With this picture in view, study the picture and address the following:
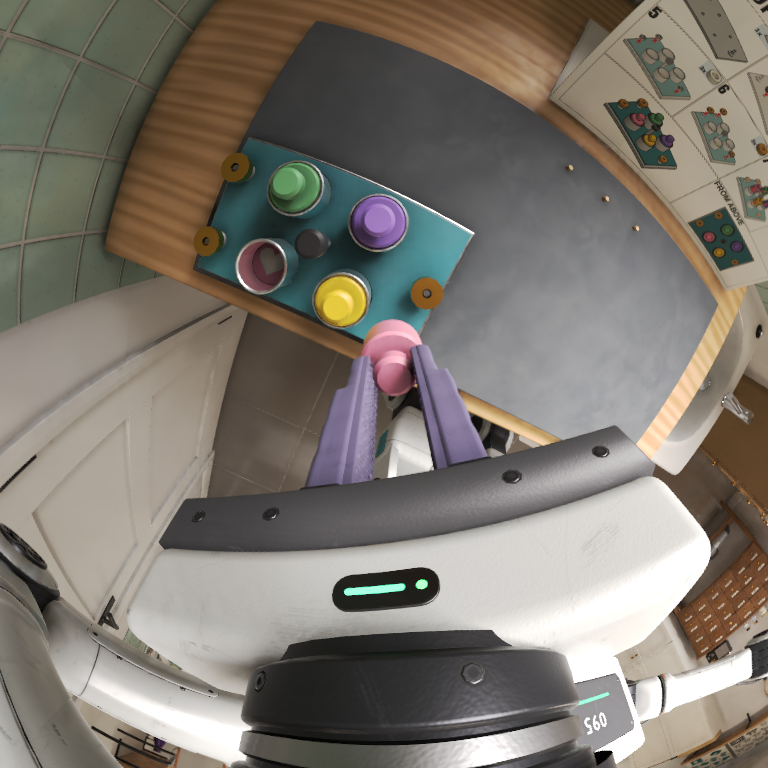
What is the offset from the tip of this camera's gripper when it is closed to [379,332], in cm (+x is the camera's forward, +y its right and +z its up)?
(0.5, -0.9, 2.4)

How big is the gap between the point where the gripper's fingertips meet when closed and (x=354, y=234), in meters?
0.13

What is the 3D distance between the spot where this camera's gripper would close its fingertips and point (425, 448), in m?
0.51

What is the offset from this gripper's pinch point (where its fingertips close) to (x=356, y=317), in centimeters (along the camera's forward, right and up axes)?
(7.3, -3.0, 4.8)

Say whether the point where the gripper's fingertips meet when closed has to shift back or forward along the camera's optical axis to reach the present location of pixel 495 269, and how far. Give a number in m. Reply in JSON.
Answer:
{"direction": "forward", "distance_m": 0.113}

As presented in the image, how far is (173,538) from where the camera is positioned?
0.07 meters

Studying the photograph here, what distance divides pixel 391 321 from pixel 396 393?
61 mm

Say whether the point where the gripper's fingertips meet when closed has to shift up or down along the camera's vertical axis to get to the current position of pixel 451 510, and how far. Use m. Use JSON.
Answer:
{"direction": "down", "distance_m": 0.037}

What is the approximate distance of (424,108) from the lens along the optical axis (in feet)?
0.82

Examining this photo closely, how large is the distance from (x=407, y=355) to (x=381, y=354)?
16 mm

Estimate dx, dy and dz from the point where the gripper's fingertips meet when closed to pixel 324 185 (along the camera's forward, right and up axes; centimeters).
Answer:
(3.3, -5.6, 15.8)

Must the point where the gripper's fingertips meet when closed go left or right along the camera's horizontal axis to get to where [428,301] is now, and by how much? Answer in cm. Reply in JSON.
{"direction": "right", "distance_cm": 3.4}

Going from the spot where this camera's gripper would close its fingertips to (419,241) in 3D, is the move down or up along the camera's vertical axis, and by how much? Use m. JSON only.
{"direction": "up", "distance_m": 0.125}

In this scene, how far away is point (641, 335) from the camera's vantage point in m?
0.35

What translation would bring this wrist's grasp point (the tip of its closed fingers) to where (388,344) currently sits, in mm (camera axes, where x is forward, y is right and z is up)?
(3, -3, 15)

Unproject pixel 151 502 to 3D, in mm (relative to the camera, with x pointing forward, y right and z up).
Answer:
(872, -790, -403)

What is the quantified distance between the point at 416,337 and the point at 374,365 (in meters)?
0.04

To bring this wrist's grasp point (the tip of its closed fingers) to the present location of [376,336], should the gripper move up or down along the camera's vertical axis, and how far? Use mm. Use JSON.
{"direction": "up", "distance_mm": 20}

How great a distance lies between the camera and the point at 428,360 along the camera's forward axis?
173 millimetres

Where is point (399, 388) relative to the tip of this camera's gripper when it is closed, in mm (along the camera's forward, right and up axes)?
(-11, 3, -13)
